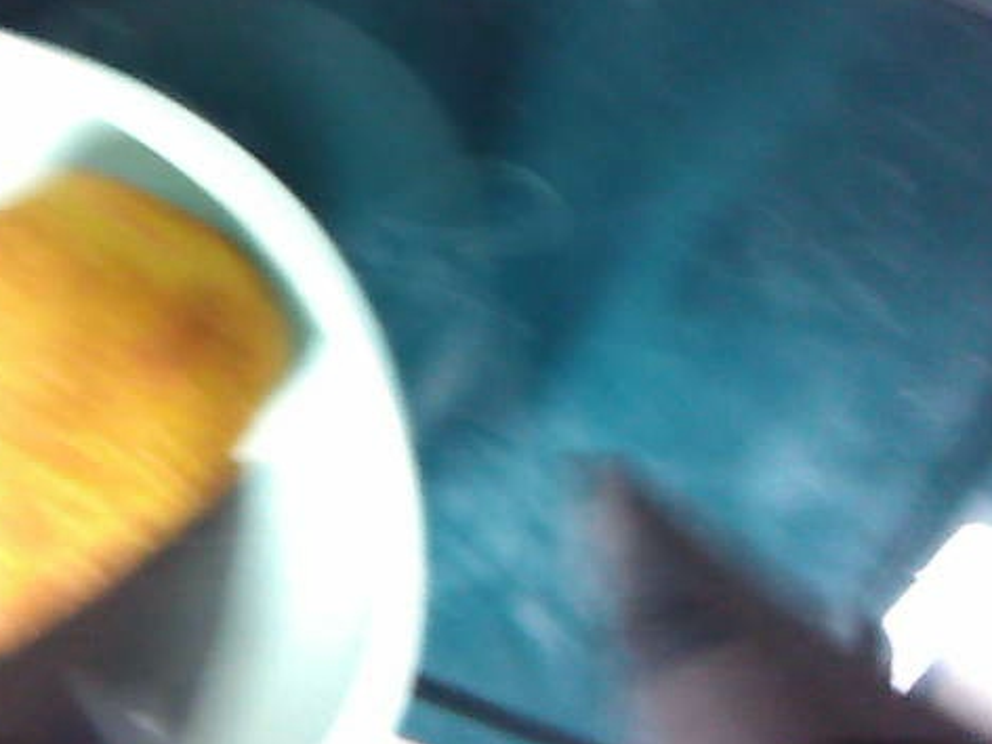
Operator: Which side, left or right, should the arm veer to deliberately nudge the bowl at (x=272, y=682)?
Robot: left
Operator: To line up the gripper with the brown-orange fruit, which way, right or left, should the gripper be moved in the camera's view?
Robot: left
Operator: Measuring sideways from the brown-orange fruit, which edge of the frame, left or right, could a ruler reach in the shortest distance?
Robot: left
